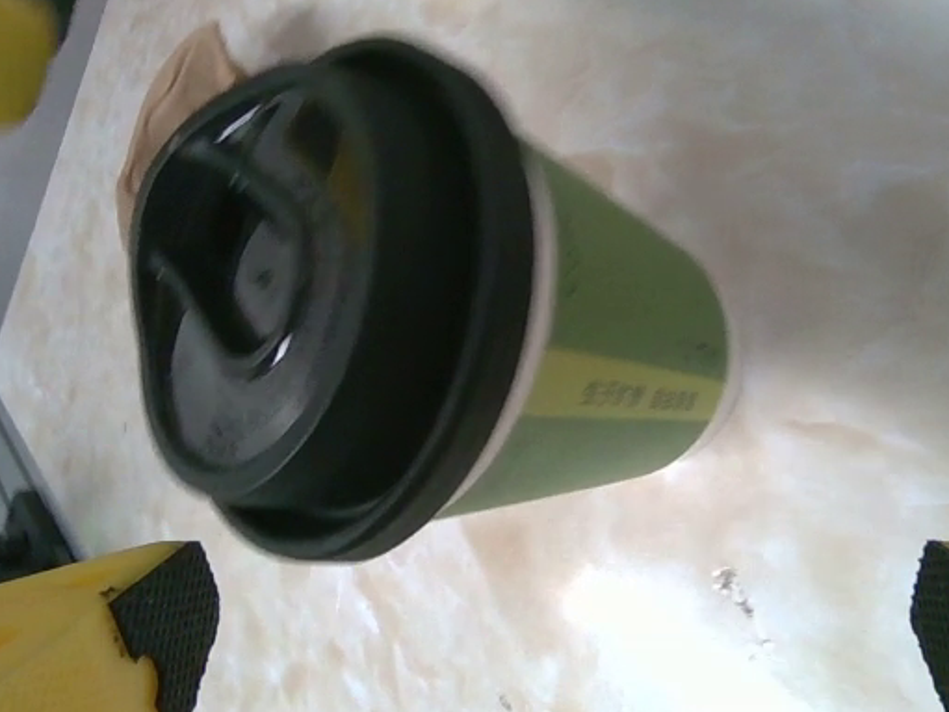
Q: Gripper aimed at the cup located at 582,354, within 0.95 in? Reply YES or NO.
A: YES.
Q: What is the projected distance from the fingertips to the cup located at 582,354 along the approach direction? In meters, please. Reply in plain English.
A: The axial distance from the jaws to the cup located at 582,354 is 0.035 m.
